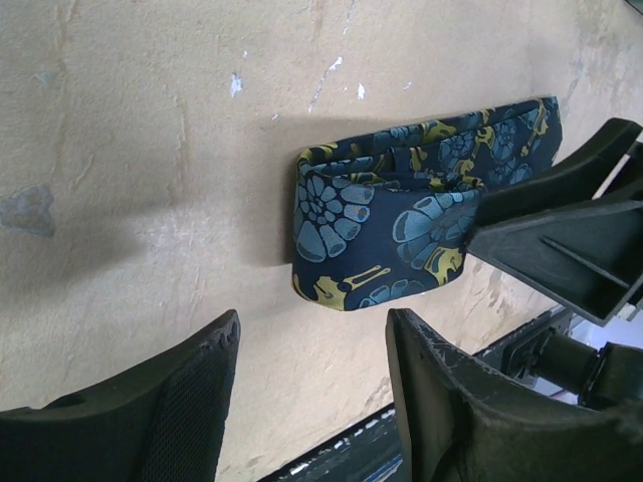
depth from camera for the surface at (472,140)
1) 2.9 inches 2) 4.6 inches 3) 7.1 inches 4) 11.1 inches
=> 4
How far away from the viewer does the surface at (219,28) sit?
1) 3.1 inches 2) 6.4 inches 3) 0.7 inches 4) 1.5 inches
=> 2
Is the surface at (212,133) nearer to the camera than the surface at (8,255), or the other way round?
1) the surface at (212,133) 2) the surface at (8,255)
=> 2
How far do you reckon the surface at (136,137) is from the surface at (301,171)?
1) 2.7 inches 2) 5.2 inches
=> 1
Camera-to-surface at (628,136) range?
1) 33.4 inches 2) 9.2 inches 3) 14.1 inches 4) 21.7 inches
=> 2
